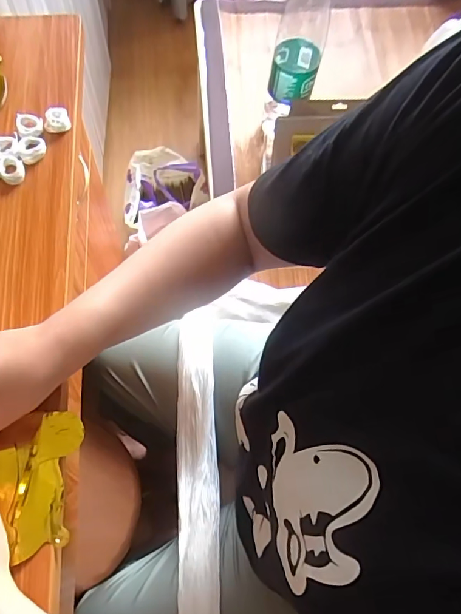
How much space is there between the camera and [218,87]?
4.094ft

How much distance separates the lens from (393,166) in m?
0.281

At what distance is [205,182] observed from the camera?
1.196 m

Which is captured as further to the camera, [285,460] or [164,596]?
[164,596]

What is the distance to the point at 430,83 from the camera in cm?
27.4

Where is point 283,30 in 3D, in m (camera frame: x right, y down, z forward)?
(0.086, -0.468, 0.828)

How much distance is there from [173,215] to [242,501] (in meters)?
0.784

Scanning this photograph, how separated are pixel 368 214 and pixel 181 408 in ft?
1.333

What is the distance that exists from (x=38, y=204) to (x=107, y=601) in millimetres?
493

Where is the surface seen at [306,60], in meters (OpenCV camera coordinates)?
(0.138, -0.457, 0.907)

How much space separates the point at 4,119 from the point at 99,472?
483mm

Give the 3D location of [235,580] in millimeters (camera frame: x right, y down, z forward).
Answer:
(6, 336, 500)

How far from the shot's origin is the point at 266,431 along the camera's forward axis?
34.9 centimetres

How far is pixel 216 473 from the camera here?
581 mm

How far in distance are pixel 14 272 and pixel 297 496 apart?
353mm

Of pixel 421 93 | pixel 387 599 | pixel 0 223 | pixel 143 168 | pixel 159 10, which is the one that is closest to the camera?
pixel 387 599

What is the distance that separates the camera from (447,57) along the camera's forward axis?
0.899ft

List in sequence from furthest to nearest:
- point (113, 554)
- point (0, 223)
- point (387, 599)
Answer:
1. point (113, 554)
2. point (0, 223)
3. point (387, 599)

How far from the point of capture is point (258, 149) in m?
0.974

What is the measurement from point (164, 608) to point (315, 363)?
1.365 feet

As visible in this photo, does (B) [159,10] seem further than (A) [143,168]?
Yes

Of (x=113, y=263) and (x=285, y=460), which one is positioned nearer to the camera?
(x=285, y=460)

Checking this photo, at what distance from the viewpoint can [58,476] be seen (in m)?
0.363
